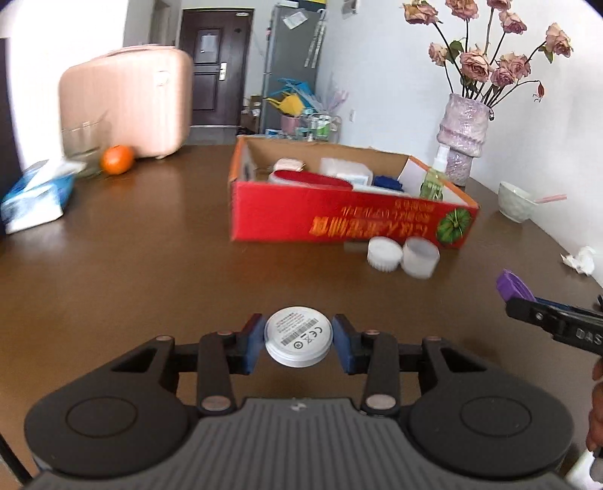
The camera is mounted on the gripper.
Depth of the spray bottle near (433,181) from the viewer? approx. 14.6 inches
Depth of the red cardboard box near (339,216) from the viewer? approx. 11.9 inches
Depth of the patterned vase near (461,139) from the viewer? approx. 22.9 inches
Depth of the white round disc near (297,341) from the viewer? approx. 5.2 inches
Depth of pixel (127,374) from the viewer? approx. 2.5 inches
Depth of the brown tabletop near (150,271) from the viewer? approx. 9.6 inches
